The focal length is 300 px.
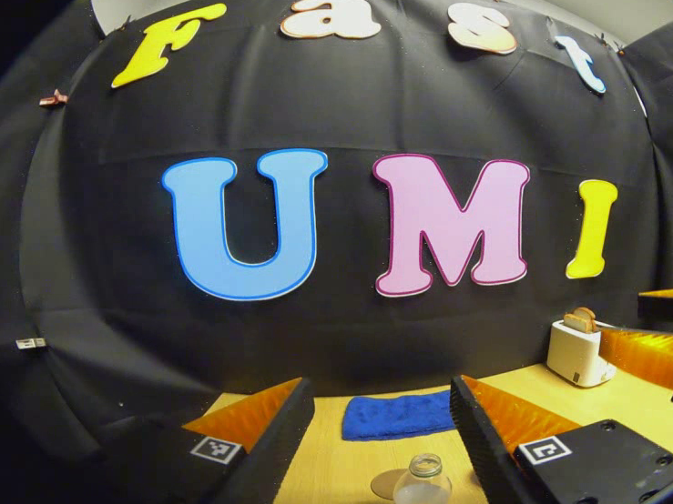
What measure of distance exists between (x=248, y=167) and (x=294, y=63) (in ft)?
0.978

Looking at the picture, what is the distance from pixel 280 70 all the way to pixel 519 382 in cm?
104.5

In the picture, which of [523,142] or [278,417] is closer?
[278,417]

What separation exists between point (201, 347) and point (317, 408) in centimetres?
31.9

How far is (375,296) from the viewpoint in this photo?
562 mm

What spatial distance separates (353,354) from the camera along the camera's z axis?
1.938 feet

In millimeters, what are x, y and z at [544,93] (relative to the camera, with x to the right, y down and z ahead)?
(531, -486, 514)

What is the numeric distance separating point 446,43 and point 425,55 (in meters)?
0.090

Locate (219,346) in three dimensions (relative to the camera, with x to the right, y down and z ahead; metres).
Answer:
(-0.265, 0.235, 0.585)

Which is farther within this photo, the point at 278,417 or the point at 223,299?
the point at 223,299

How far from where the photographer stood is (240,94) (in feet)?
1.704

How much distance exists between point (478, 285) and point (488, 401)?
1.724 feet

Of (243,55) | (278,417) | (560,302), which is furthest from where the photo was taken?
(560,302)

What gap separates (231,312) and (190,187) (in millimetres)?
297

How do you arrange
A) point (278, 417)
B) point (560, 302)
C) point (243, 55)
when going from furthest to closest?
point (560, 302)
point (243, 55)
point (278, 417)

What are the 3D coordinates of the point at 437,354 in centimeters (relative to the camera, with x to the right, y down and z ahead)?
(22.5, 26.9, 60.1)

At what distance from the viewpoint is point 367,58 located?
51.7 cm

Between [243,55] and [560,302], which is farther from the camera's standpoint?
[560,302]

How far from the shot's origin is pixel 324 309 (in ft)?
1.853

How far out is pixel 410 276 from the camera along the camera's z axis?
0.551 metres

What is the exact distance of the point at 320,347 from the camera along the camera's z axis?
58.5cm

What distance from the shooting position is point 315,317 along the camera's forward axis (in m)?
0.568

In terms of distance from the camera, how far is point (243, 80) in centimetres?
51.7
